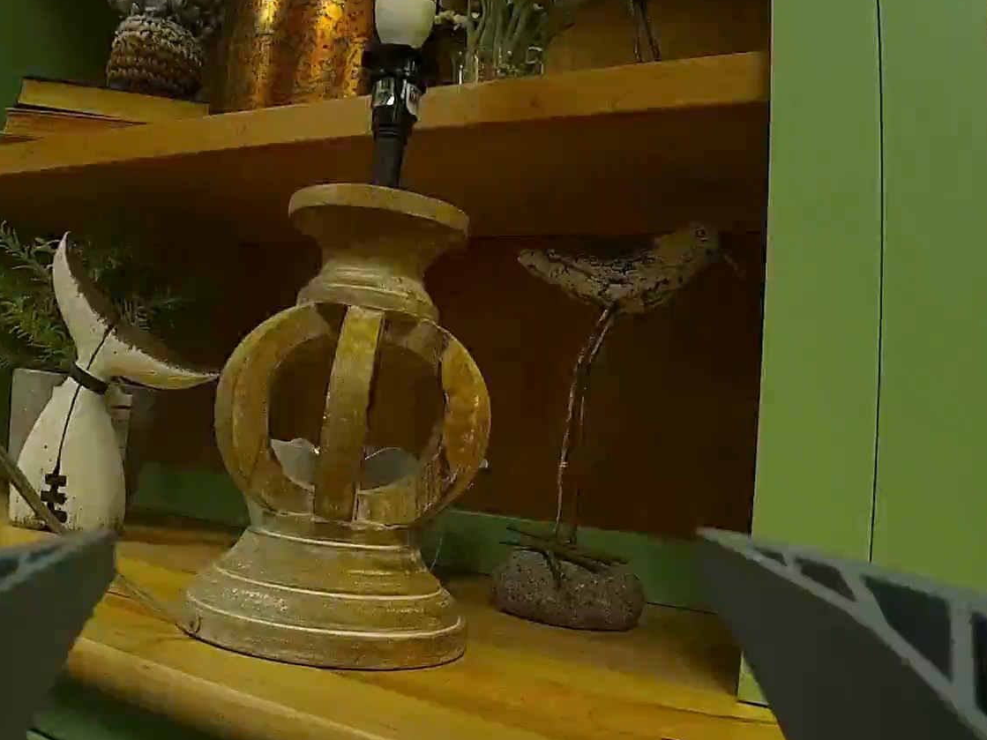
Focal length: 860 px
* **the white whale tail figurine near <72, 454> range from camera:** 0.65m
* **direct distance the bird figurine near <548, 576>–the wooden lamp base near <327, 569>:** 0.19m
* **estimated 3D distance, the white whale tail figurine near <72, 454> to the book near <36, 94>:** 0.38m
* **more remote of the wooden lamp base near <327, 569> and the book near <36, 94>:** The book
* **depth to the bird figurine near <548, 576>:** 0.52m
